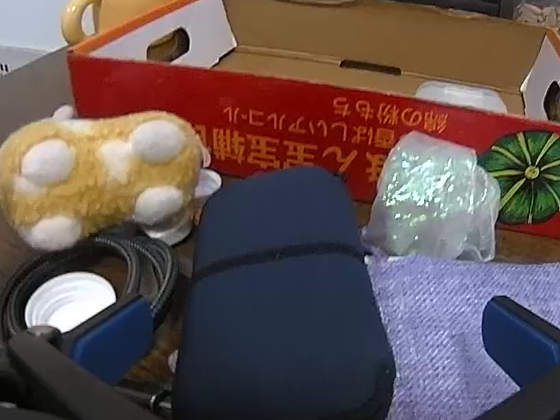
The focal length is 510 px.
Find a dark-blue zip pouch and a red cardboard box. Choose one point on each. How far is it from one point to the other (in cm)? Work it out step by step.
Dark-blue zip pouch: pixel (280, 314), depth ≈ 16.6 cm
Red cardboard box: pixel (332, 131), depth ≈ 27.1 cm
Offset across the image ≈ 7.3 cm
Depth offset = 27.1 - 16.6 = 10.5 cm
Distance = sqrt(offset across the image^2 + depth offset^2) = sqrt(7.3^2 + 10.5^2) = 12.8 cm
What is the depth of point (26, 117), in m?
0.38
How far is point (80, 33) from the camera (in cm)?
47.9
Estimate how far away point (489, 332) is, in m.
0.13
